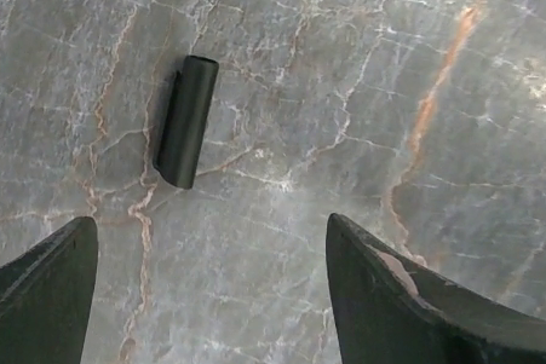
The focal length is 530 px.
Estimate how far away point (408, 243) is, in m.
0.208
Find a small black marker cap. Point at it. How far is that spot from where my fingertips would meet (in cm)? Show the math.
Where the fingertips would meet: pixel (210, 229), depth ≈ 14.9 cm
Small black marker cap: pixel (187, 119), depth ≈ 16.3 cm
Forward = object depth - fingertip depth = 16.3 - 14.9 = 1.4 cm
Right of the fingertips ≈ -0.7 cm
Down from the fingertips ≈ -3.2 cm
Distance = √(forward² + right² + down²) = √(1.4² + (-0.7)² + (-3.2)²) = 3.6 cm
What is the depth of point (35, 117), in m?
0.163
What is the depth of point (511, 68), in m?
0.187
